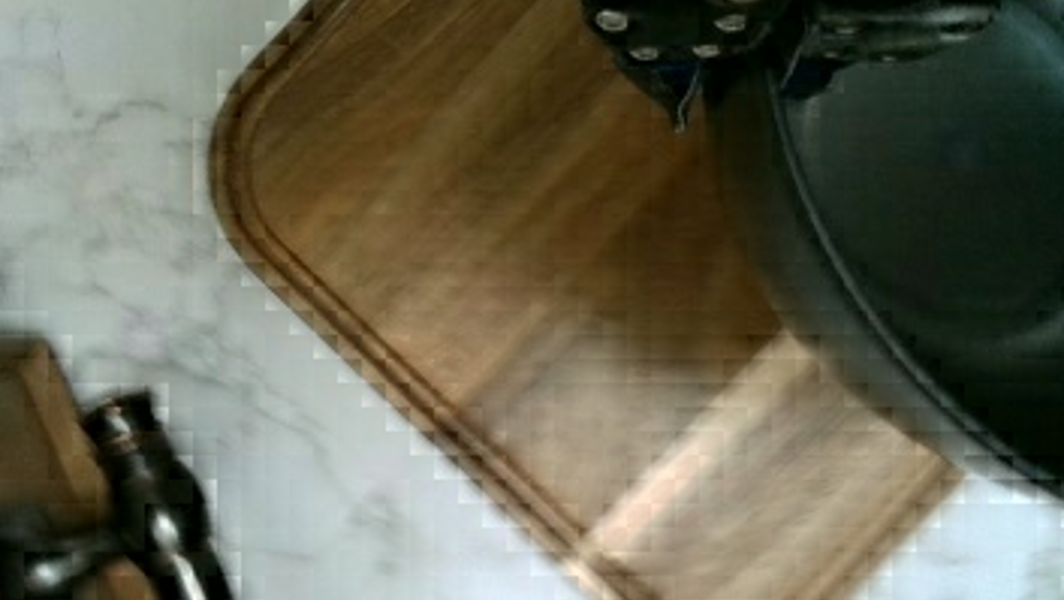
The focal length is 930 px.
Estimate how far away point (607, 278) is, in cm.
35.9
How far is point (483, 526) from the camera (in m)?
0.371
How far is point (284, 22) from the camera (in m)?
0.374
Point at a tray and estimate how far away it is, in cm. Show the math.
Position in the image: (468, 197)
Edges: (296, 20), (868, 568)
Apparent size = sqrt((868 - 296)^2 + (568 - 20)^2) = 792 px
Physical size: about 30.4 cm
Depth = focal length * physical size / apparent size = 930 * 30.4 / 792 = 35.7 cm
